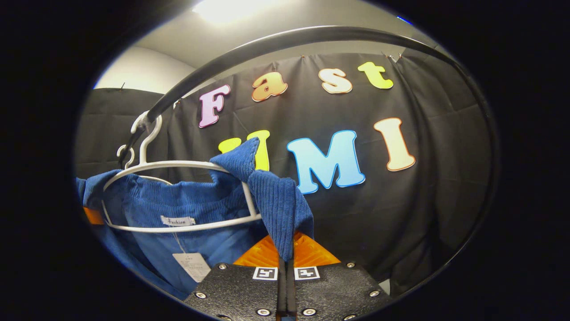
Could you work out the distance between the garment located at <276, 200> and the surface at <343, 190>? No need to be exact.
Roughly 0.58 meters.
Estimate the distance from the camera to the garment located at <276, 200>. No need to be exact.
Roughly 0.12 meters.
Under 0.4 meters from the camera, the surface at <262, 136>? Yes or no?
No.
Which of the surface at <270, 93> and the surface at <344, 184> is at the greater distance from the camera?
The surface at <270, 93>.
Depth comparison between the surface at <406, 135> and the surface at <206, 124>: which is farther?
The surface at <206, 124>.
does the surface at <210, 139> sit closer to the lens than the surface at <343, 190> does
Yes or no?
No.
